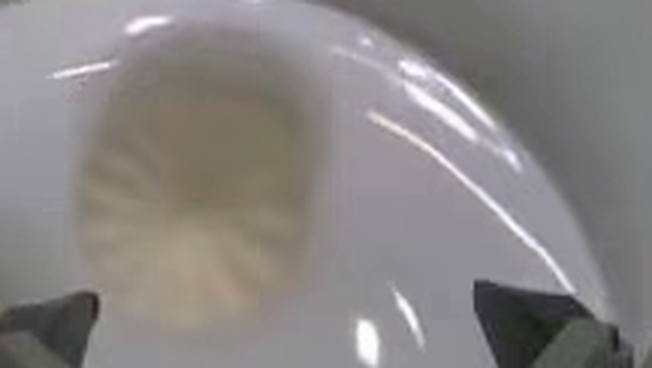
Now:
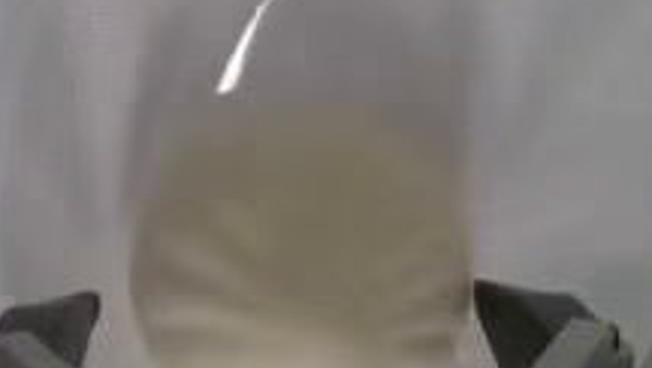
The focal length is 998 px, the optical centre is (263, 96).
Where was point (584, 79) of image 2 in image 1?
[131, 341]
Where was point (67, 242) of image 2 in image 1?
out of view
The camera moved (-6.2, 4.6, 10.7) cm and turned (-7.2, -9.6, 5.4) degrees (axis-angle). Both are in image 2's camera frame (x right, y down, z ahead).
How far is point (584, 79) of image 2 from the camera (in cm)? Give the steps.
In image 1: (131, 341)
Lens distortion: small
Corrected for the turn = (131, 341) rotated by (7.2, 9.6, -5.4) degrees = (317, 213)
Disparity in x = 317 - 584 = -267 px
Pixels from centre = 317 - 263 = 54 px
Depth = (focal length * move right - pixels from centre * move ahead) / disparity = (998 * (-6.2) - 54 * 10.7) / (-267) = (-6187.6 - 577.8) / (-267) = -6765.4 / (-267) = 25.3 cm
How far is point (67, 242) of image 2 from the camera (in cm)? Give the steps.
In image 1: out of view, so can't triangulate
Depth: about 24.3 cm
